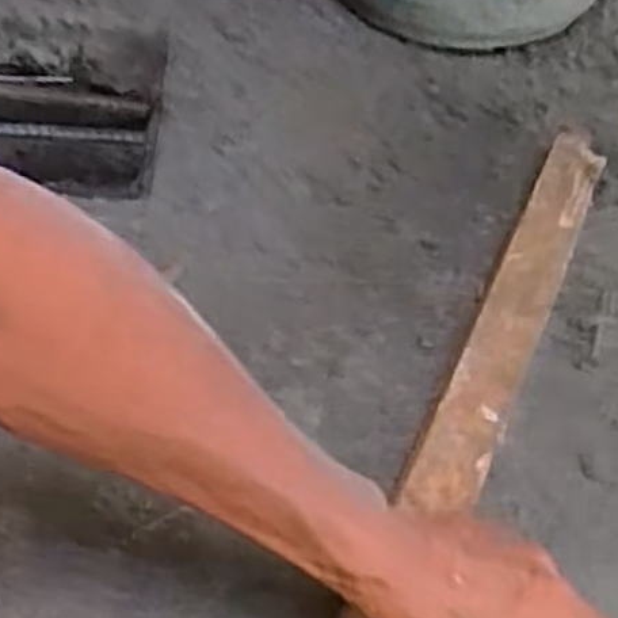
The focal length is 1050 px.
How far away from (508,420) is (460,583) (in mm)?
206

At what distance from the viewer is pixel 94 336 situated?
35.4 centimetres

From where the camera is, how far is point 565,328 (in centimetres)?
76.2

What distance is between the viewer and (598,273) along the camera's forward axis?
802mm

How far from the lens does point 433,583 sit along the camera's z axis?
1.546 ft

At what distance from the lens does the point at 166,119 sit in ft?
2.96

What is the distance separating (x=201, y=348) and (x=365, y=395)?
0.35m

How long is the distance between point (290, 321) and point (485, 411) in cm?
15.9

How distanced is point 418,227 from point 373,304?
7.9 cm

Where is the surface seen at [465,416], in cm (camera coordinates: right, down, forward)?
(9.3, 6.5, 64.7)

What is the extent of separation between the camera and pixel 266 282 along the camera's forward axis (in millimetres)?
779

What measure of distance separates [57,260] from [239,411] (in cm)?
9.6

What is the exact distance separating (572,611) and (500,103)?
1.746ft

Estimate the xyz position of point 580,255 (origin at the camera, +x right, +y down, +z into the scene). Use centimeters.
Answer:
(20.1, -4.0, 80.9)

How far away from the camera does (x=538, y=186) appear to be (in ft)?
2.62

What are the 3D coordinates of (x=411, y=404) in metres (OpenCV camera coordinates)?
(0.066, 0.063, 0.700)

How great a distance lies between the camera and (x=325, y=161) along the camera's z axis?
2.852 feet

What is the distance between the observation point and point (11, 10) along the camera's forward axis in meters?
0.88
